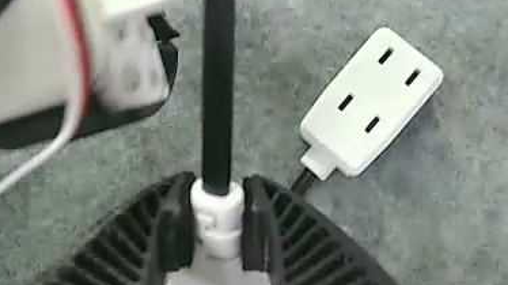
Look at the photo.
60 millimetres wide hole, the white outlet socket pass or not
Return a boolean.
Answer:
True
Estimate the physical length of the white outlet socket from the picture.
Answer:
60 millimetres
